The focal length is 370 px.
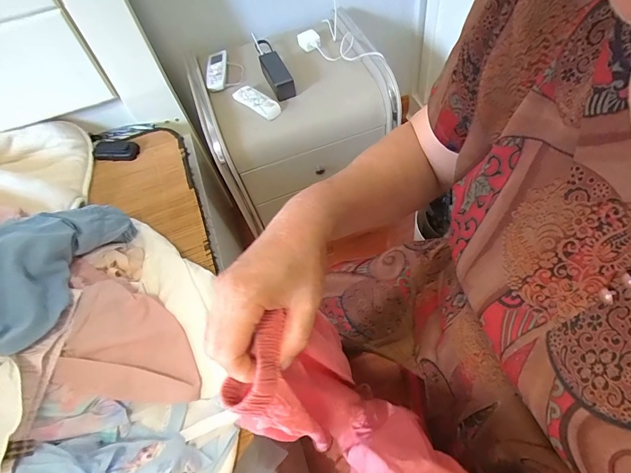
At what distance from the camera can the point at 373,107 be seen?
36.81 inches

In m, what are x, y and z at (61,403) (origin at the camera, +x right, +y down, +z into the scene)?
(-0.371, 0.248, 0.567)

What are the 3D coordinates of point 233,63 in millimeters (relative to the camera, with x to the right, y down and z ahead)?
(-216, -467, 1025)

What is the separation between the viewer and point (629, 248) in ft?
0.62

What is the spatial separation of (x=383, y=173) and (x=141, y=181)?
2.478 feet

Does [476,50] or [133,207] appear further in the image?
[133,207]

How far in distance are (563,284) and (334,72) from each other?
0.88 meters

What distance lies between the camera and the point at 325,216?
0.931ft

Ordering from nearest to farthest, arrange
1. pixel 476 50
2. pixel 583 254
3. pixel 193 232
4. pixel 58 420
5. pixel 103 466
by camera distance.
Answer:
pixel 583 254, pixel 476 50, pixel 103 466, pixel 58 420, pixel 193 232

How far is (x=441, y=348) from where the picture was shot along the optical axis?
367 mm

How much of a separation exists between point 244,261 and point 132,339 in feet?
1.49

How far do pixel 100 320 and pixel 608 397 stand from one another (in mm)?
660

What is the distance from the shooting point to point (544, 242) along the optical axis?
230mm

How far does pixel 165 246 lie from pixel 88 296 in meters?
0.15

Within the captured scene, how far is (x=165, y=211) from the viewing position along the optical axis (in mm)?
854

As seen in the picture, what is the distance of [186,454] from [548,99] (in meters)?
0.58

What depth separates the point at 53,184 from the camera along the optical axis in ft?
2.93

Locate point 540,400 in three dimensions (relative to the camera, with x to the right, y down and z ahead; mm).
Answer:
(149, 108, 226)

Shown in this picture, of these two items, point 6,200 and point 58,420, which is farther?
point 6,200

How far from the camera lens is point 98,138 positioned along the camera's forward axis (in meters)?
1.00

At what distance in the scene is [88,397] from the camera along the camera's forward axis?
1.891ft

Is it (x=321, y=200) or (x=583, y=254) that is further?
(x=321, y=200)

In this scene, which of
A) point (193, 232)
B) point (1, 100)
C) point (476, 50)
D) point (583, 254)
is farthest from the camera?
point (1, 100)
